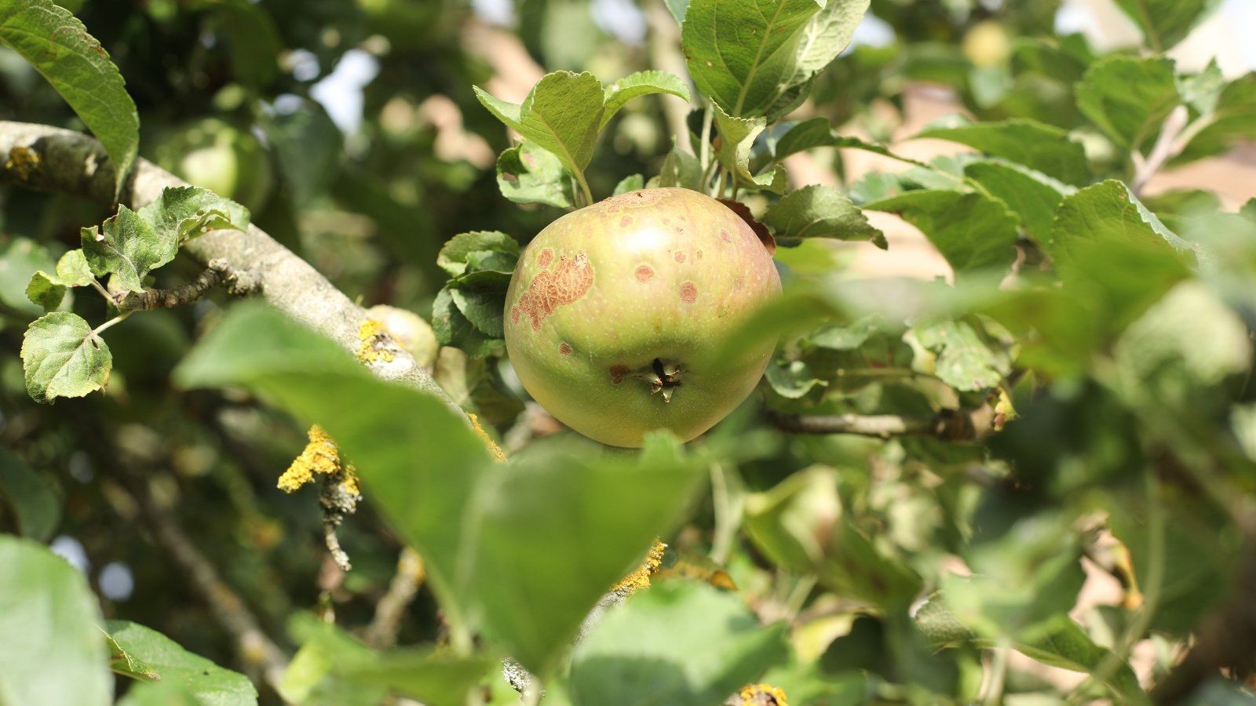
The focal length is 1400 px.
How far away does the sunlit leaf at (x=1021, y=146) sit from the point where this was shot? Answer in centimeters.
45.8
